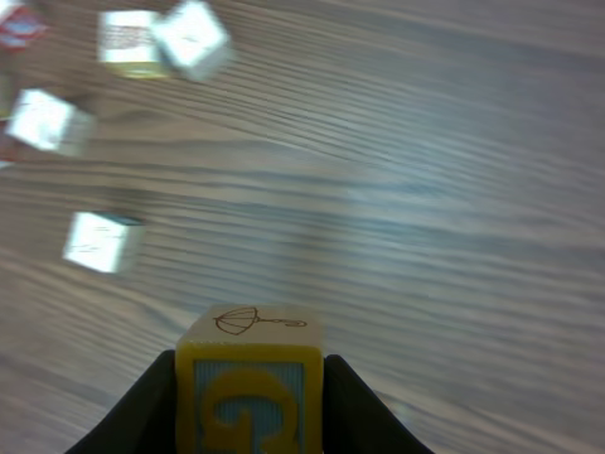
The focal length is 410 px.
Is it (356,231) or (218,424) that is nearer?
(218,424)

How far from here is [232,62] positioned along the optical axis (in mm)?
257

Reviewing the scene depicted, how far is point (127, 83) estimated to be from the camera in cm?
26.1

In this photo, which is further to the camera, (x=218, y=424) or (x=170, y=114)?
(x=170, y=114)

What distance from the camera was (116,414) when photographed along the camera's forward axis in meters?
0.063

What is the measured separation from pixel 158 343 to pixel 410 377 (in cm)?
16.1

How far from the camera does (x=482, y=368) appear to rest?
0.252m

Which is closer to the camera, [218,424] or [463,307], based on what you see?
[218,424]

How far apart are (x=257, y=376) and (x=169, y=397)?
18 mm

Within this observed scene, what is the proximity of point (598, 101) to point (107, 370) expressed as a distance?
0.343 meters

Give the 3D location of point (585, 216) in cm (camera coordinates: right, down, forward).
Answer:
(16.1, -0.6, 24.8)

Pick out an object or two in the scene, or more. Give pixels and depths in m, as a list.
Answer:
- yellow block [246,339]: 0.084 m

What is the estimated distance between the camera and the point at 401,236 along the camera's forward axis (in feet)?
0.831

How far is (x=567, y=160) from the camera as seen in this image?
9.76 inches

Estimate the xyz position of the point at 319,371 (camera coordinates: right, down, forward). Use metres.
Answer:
(0.003, 0.028, 0.081)

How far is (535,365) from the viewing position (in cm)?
25.1

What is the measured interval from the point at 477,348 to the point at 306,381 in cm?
20.3

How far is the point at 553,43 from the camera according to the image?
248mm
